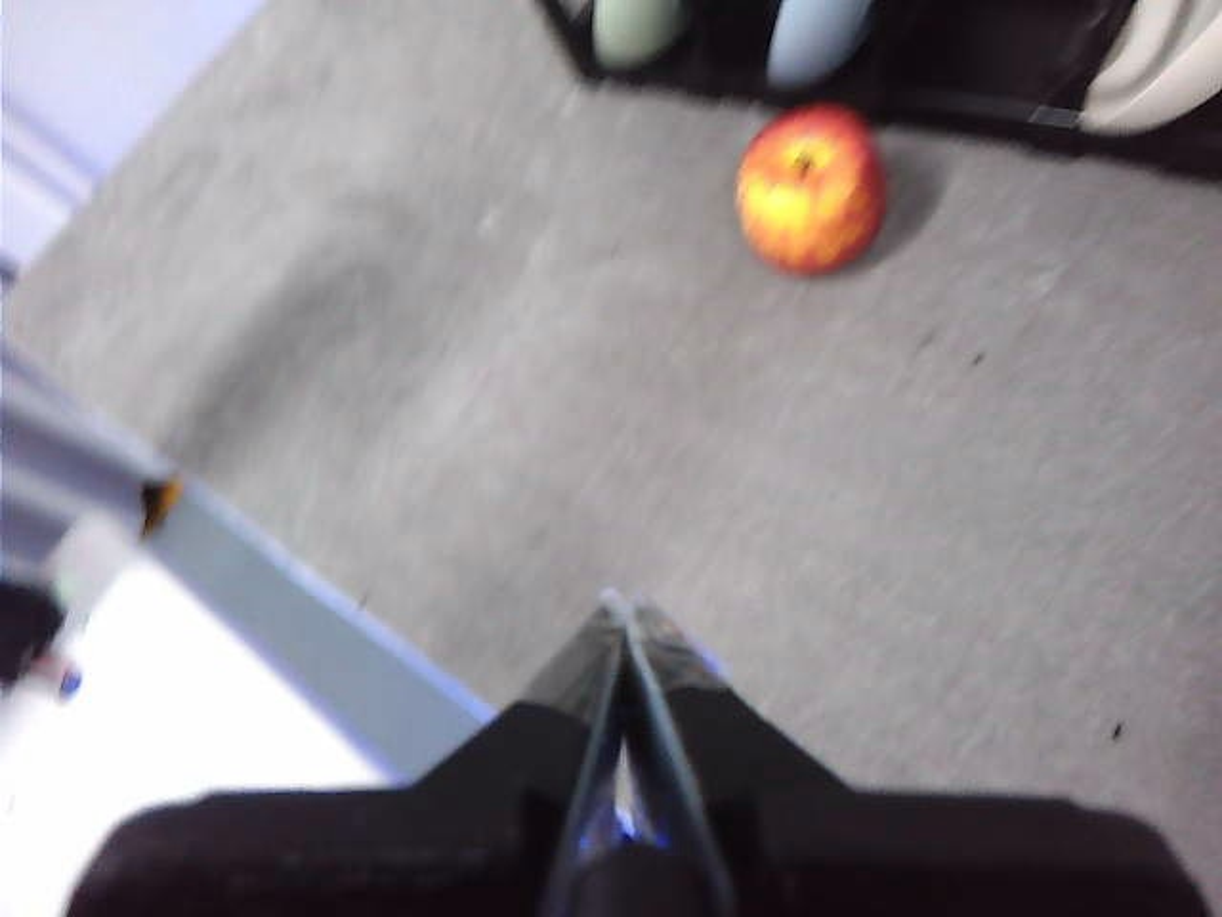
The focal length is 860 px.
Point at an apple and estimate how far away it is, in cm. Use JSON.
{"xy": [812, 186], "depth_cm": 39.0}
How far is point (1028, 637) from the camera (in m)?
0.33
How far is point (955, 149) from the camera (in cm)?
44.4
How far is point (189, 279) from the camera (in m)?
0.65
